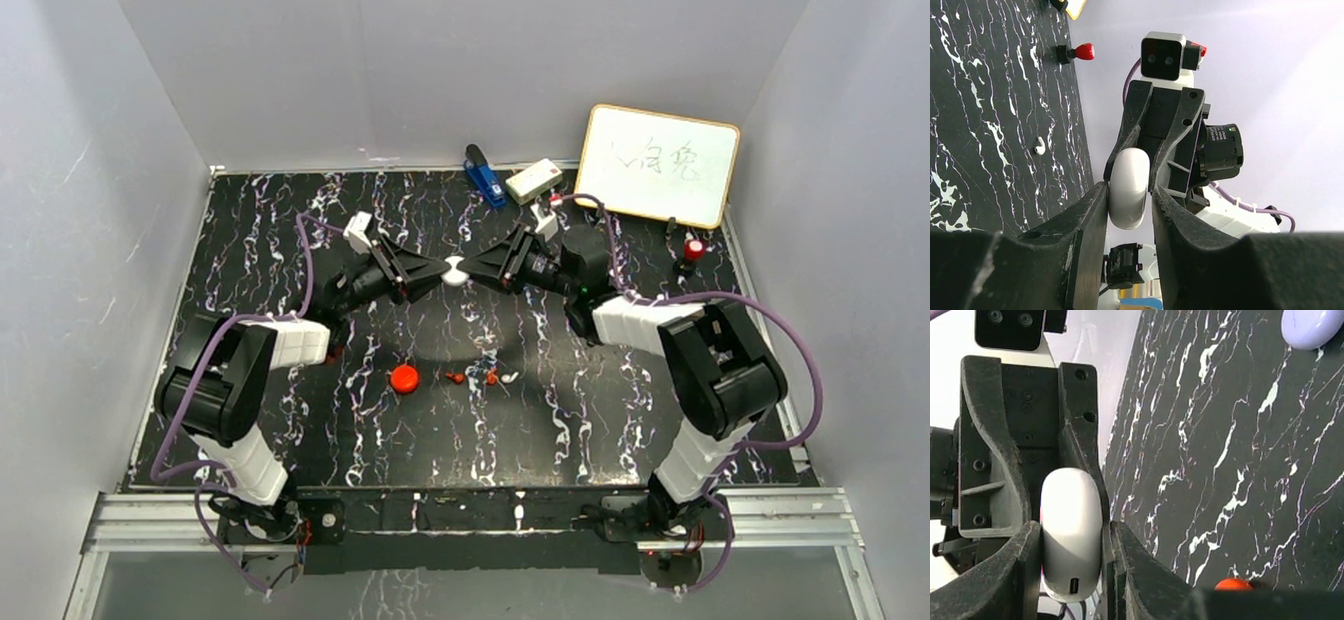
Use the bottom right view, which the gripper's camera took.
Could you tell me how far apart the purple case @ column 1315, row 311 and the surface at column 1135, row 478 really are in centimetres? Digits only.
36
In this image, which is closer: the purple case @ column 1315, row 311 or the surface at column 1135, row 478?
purple case @ column 1315, row 311
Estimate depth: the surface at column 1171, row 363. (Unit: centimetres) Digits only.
54
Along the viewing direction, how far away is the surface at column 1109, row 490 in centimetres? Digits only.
70
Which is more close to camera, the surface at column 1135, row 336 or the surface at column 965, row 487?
surface at column 965, row 487
